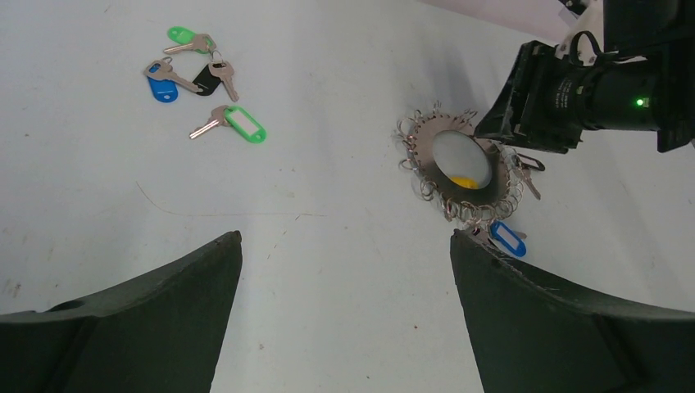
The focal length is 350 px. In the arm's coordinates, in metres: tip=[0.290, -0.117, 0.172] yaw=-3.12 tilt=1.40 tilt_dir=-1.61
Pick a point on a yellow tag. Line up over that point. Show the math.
Yellow tag: at (463, 180)
Where the gripper would land: (283, 316)
Error right in the picture ≈ 0.197 m
Error up in the picture ≈ 0.164 m
Picture right, in the arm's axes = (cos(yaw), sin(yaw)) = (cos(-3.12), sin(-3.12)) = (-1.000, -0.022)
Picture up, in the arm's axes = (-sin(yaw), cos(yaw)) = (0.022, -1.000)
Move = error right × picture right + error up × picture up = 0.197 × (-1.000, -0.022) + 0.164 × (0.022, -1.000) = (-0.193, -0.168) m
Goal = tip + move = (0.290, -0.117) + (-0.193, -0.168) = (0.097, -0.285) m
Distance to move = √((-0.193)² + (-0.168)²) = 0.256 m
Lined up before the move (within 0.02 m)? 0.256 ≥ 0.02, so no
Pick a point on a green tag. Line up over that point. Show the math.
Green tag: at (182, 35)
Where the gripper would land: (283, 316)
Error right in the picture ≈ -0.136 m
Error up in the picture ≈ 0.284 m
Picture right, in the arm's axes = (cos(yaw), sin(yaw)) = (cos(-3.12), sin(-3.12)) = (-1.000, -0.022)
Picture up, in the arm's axes = (-sin(yaw), cos(yaw)) = (0.022, -1.000)
Move = error right × picture right + error up × picture up = -0.136 × (-1.000, -0.022) + 0.284 × (0.022, -1.000) = (0.142, -0.281) m
Goal = tip + move = (0.290, -0.117) + (0.142, -0.281) = (0.432, -0.398) m
Distance to move = √(0.142² + (-0.281)²) = 0.315 m
Lined up before the move (within 0.02 m)? 0.315 ≥ 0.02, so no
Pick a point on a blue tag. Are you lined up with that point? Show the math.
Blue tag: at (161, 88)
Where the gripper would land: (283, 316)
Error right in the picture ≈ -0.137 m
Error up in the picture ≈ 0.203 m
Picture right, in the arm's axes = (cos(yaw), sin(yaw)) = (cos(-3.12), sin(-3.12)) = (-1.000, -0.022)
Picture up, in the arm's axes = (-sin(yaw), cos(yaw)) = (0.022, -1.000)
Move = error right × picture right + error up × picture up = -0.137 × (-1.000, -0.022) + 0.203 × (0.022, -1.000) = (0.141, -0.200) m
Goal = tip + move = (0.290, -0.117) + (0.141, -0.200) = (0.431, -0.317) m
Distance to move = √(0.141² + (-0.200)²) = 0.245 m
Lined up (within 0.02 m)? 0.245 ≥ 0.02, so no
